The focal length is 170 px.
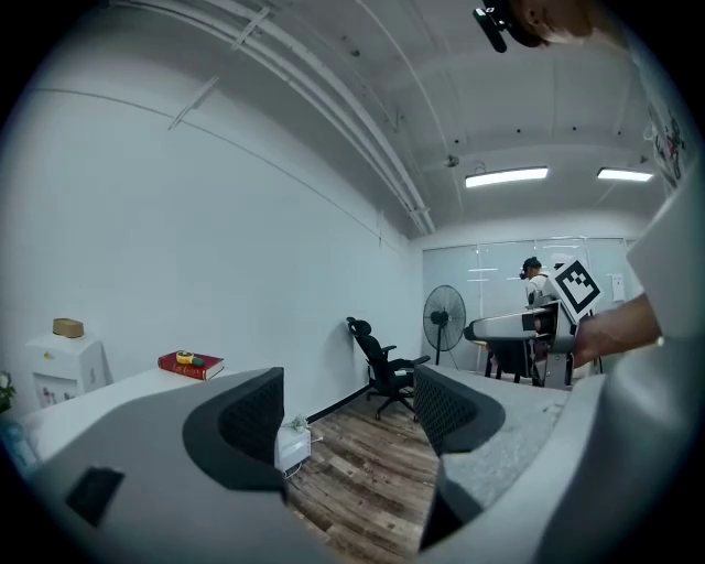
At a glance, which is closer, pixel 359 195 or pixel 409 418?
pixel 409 418

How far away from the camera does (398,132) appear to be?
1747mm

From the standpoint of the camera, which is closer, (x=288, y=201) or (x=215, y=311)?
(x=215, y=311)

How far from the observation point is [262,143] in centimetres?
101.6

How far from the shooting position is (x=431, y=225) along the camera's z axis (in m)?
3.10

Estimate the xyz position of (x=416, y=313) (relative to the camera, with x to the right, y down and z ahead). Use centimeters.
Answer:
(130.1, 65.5, 333.8)

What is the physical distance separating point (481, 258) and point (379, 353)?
2835mm

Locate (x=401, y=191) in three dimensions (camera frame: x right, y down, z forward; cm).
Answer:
(67.7, -133.1, 219.6)

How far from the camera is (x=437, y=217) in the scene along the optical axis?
10.968ft

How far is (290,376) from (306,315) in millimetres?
513

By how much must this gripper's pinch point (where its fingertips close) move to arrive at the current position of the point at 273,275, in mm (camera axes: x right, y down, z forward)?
(-598, -100, 1024)

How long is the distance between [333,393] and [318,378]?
31.3 centimetres

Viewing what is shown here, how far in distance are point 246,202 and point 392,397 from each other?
225.9 cm

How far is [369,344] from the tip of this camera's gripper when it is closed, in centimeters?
142.1

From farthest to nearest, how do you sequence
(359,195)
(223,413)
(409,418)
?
(359,195) > (409,418) > (223,413)

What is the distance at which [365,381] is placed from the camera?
1981 mm

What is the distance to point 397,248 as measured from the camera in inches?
116.35

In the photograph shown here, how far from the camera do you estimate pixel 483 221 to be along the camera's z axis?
9.164ft

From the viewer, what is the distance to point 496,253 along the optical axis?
260.4cm

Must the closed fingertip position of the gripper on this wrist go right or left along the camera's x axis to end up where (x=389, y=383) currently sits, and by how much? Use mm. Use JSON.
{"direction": "right", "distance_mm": 322}

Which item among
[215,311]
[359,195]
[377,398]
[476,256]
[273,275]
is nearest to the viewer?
[215,311]

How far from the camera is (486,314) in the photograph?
2578mm

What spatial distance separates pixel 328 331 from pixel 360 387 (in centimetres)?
98.8

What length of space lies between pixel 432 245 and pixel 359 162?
2220 millimetres

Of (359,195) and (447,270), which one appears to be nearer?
(359,195)

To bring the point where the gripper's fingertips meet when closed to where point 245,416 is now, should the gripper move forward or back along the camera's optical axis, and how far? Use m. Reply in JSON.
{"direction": "back", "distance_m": 0.062}

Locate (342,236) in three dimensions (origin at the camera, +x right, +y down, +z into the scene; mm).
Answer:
(-142, -504, 1773)
